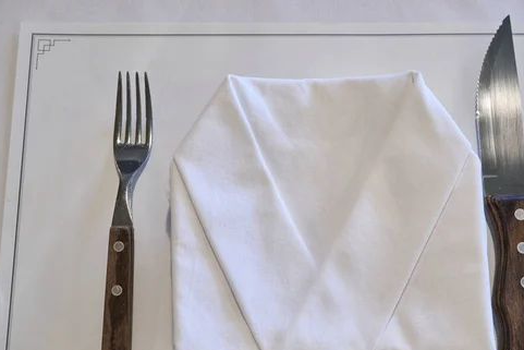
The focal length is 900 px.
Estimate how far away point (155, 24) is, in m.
0.632
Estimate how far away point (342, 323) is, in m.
0.508
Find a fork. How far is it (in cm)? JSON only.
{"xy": [124, 242], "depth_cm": 56.5}
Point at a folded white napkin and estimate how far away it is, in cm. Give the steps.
Pixel: (328, 229)
Opposite edges: (171, 212), (485, 249)
Span in the image = √((485 - 171)² + (249 - 212)²) = 316 px
True span ≈ 18.2 cm
Depth = focal length · true span / span in the image = 900 · 18.2 / 316 = 51.8 cm
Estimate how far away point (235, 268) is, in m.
0.514
